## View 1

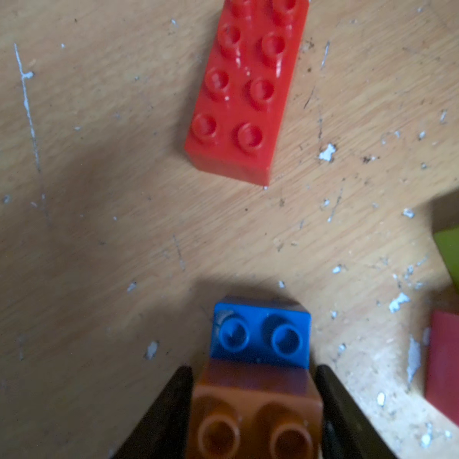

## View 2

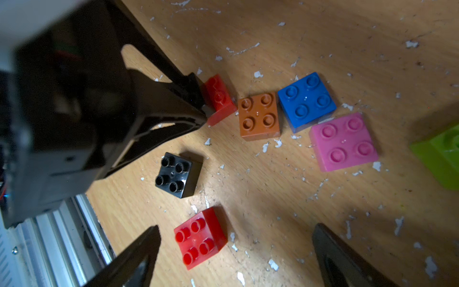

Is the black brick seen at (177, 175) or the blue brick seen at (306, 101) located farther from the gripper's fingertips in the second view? blue brick
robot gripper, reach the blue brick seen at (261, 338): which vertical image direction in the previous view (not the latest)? up
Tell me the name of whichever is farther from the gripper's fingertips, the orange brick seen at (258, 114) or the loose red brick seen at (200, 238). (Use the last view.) orange brick
